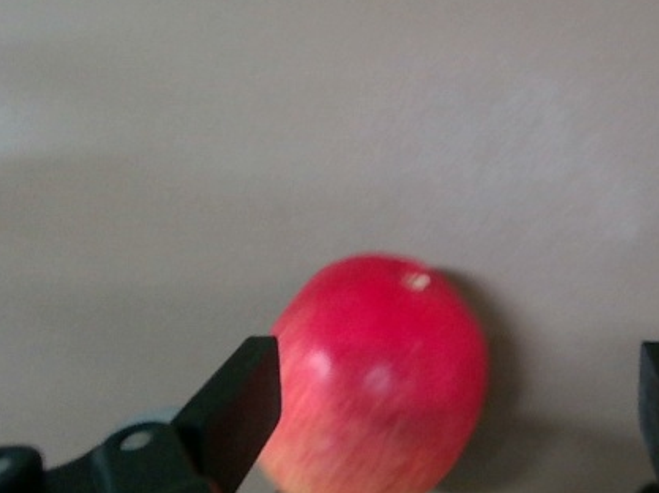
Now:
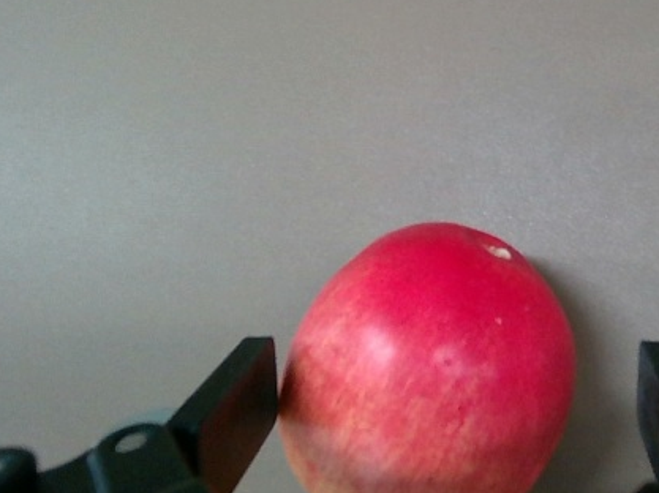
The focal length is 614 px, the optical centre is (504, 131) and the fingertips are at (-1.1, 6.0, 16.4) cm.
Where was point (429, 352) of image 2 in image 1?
[364, 376]
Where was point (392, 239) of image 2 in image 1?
[336, 277]
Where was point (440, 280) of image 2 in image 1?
[369, 314]
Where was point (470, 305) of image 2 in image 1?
[394, 334]
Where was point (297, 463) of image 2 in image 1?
[271, 465]
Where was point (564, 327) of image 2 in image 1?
[474, 335]
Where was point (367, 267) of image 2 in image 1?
[315, 306]
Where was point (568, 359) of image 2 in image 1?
[478, 362]
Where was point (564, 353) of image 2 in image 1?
[474, 358]
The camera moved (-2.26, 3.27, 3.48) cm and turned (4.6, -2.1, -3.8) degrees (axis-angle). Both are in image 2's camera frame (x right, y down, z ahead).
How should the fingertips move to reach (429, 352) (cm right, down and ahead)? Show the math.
Same point in image 1: (364, 376)
Lens distortion: small
Corrected for the turn = (364, 376) rotated by (-4.6, 2.1, 3.8) degrees = (365, 423)
Disparity in y = 423 − 352 = 71 px
Pixels from centre = 423 − 131 = 292 px
Depth = (focal length × move down − pixels from centre × move ahead) / disparity = (614 × 3.27 − 292 × 3.48) / 71 = (2007.78 − 1016.16) / 71 = 991.62 / 71 = 14.0 cm
Right of the camera = (x − centre x) × depth / focal length = (429 − 504) × 14.0 / 614 = -1.7 cm
Down from the camera = (y − centre y) × depth / focal length = (352 − 131) × 14.0 / 614 = 5.0 cm
Offset = (right, down, depth) − fingertips = (-1.7, 5.0, 14.0) − (-1.1, 6.0, 16.4) = (-0.6, -1.0, -2.4) cm
Would closing now pinch that exact spot? maybe
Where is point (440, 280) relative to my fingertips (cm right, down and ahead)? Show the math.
Same point in image 1: (369, 314)
Lens distortion: small
Corrected for the turn = (369, 314) rotated by (-4.6, 2.1, 3.8) degrees = (375, 358)
Disparity in y = 358 − 280 = 78 px
Pixels from centre = 358 − 131 = 227 px
Depth = (focal length × move down − pixels from centre × move ahead) / disparity = (614 × 3.27 − 227 × 3.48) / 78 = (2007.78 − 789.96) / 78 = 1217.82 / 78 = 15.6 cm
Right of the camera = (x − centre x) × depth / focal length = (440 − 504) × 15.6 / 614 = -1.6 cm
Down from the camera = (y − centre y) × depth / focal length = (280 − 131) × 15.6 / 614 = 3.8 cm
Offset = (right, down, depth) − fingertips = (-1.6, 3.8, 15.6) − (-1.1, 6.0, 16.4) = (-0.5, -2.2, -0.8) cm
Would closing now pinch that exact spot? no
